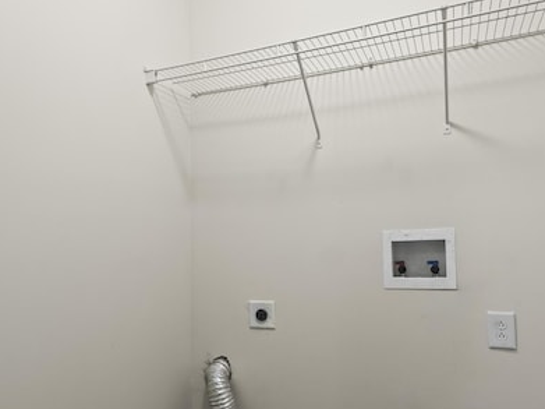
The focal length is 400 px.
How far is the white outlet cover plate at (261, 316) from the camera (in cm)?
173.1
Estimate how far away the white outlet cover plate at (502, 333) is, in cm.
135.6
